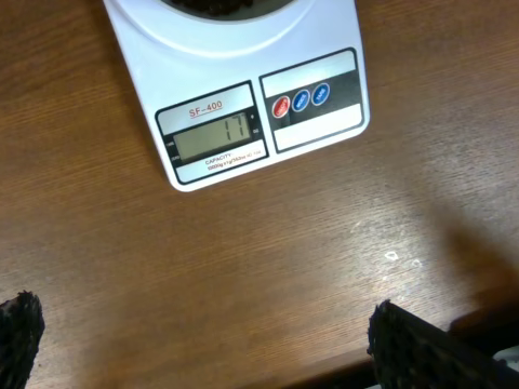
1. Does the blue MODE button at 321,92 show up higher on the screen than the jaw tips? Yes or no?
Yes.
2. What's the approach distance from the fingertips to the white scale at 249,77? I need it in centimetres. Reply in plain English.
Projected onto the approach axis, the distance from the fingertips to the white scale at 249,77 comes to 17.2 centimetres.
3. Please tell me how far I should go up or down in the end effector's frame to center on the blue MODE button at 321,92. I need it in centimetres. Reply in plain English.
The gripper's vertical error to the blue MODE button at 321,92, expressed in its own frame, is 2.9 centimetres up.
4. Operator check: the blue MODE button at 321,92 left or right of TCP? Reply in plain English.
To bring the tool in line with the blue MODE button at 321,92, nudge it right.
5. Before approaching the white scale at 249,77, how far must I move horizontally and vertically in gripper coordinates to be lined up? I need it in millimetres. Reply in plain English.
To center the white scale at 249,77 on the tool axis, the gripper moves 25 millimetres right and 40 millimetres up.
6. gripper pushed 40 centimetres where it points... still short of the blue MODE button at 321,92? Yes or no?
no
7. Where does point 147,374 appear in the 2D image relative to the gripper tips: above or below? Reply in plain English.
Point 147,374 appears below the gripper tips in the 2D image.
